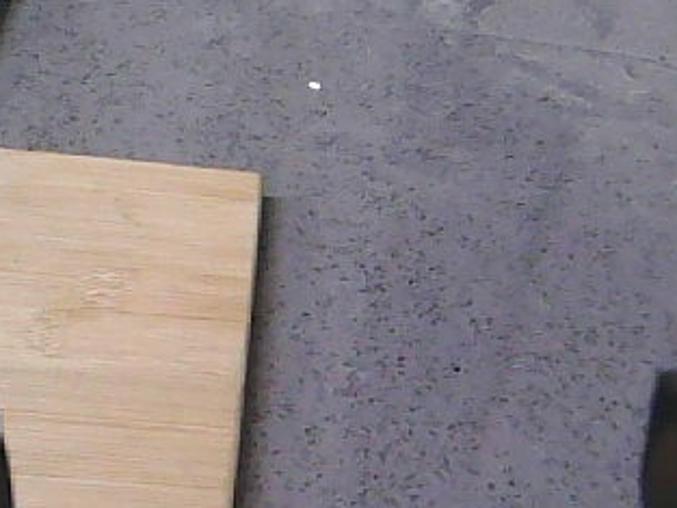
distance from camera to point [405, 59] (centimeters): 54.8
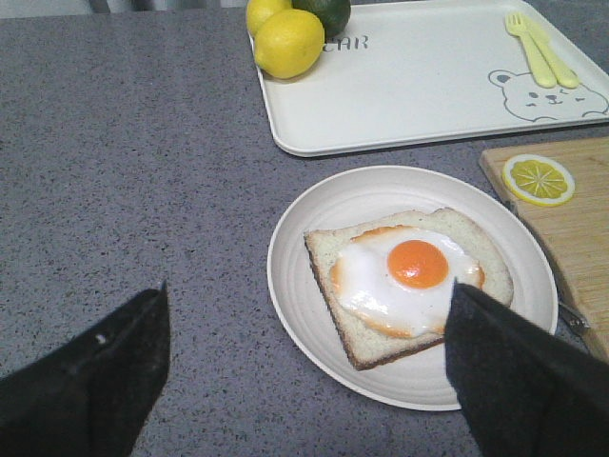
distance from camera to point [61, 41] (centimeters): 56.1
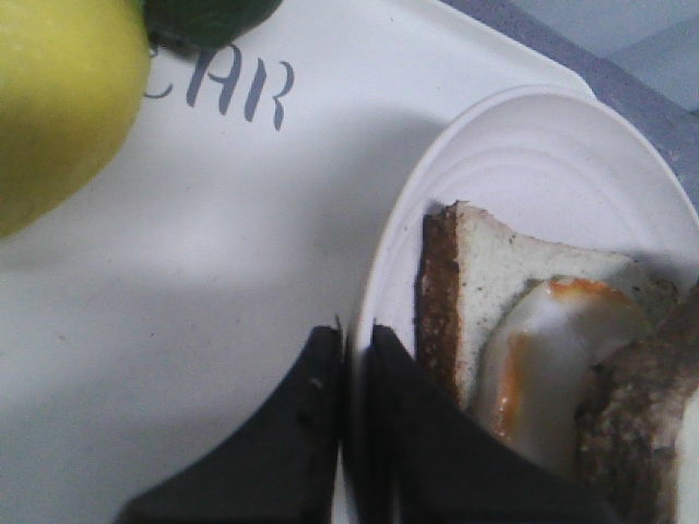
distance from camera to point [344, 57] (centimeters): 23.9
